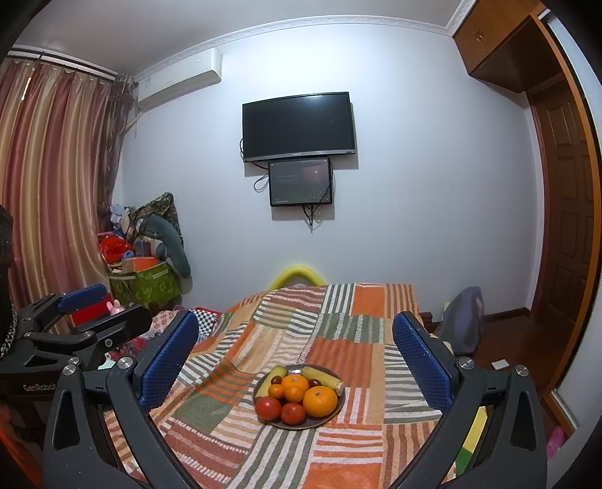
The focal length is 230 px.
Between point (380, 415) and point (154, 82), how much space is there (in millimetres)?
2472

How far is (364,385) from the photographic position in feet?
1.417

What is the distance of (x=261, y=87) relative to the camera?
1.379 metres

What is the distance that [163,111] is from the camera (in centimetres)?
154.3

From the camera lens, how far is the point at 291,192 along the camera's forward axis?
1412 millimetres

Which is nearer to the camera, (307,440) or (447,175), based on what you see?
(307,440)

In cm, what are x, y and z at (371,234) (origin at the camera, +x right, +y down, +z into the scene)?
(50.8, -9.5, 145.4)

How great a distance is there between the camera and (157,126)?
1.576 m

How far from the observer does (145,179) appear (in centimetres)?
168.0

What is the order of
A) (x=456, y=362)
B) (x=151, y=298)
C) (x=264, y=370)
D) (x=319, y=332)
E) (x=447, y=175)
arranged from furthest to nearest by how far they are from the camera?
(x=151, y=298) → (x=447, y=175) → (x=319, y=332) → (x=264, y=370) → (x=456, y=362)

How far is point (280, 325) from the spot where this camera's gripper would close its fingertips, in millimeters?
596

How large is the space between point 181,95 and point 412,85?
1829 mm

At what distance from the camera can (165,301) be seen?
1.537m

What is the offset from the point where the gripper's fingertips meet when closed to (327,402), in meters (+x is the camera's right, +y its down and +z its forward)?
(0.060, 0.244, 0.226)

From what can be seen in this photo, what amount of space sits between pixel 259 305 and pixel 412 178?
48.95 inches

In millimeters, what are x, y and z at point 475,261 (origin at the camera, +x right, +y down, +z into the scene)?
(1347, 90, 1337)

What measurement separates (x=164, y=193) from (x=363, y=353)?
177.3 centimetres

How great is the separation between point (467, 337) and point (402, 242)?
31.35 inches

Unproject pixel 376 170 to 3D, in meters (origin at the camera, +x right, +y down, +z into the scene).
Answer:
(0.528, -0.507, 1.369)

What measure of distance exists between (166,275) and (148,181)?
0.845 meters

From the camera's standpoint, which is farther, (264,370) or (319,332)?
(319,332)

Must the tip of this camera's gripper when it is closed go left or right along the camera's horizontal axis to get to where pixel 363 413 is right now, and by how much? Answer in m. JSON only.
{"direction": "right", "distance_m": 0.131}

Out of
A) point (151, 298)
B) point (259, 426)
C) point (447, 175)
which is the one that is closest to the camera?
point (259, 426)

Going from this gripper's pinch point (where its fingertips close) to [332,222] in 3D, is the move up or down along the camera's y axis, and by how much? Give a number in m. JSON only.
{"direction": "up", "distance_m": 0.206}

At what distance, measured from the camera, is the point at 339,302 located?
30.68 inches

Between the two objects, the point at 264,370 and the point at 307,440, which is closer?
the point at 307,440

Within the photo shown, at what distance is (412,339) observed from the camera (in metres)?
0.095
